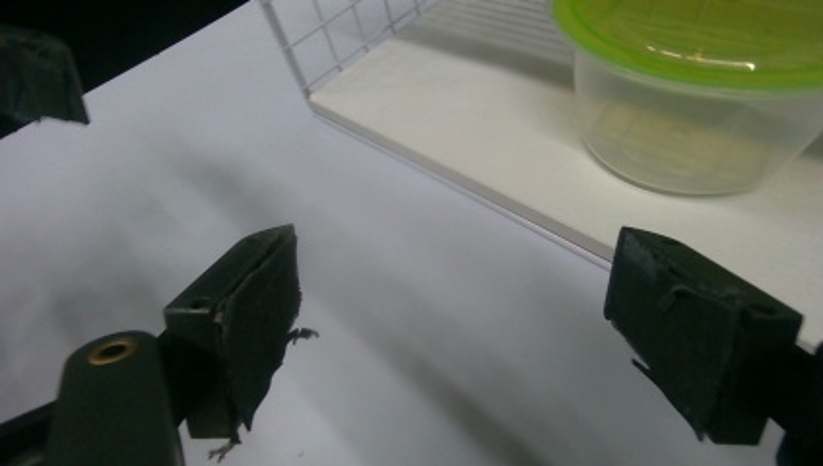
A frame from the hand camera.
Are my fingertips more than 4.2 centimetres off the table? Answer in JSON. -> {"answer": true}
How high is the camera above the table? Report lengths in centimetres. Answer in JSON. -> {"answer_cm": 15.4}
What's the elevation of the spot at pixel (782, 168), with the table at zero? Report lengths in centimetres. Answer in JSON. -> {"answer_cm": 1.7}
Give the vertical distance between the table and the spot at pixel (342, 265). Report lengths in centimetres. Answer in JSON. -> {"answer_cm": 0.0}
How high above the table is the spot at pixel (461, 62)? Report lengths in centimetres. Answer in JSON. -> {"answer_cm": 1.5}
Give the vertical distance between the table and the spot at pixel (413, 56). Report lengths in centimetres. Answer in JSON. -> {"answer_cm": 1.5}
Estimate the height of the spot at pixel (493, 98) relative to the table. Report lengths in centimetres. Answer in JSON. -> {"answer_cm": 1.5}
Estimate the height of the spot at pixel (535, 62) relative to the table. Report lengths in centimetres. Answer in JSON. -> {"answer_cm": 1.5}
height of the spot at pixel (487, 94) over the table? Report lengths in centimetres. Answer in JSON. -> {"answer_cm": 1.5}
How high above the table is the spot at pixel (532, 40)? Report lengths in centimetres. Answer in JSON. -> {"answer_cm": 1.6}
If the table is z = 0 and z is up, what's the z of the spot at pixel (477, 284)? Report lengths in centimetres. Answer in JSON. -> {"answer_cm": 0.0}
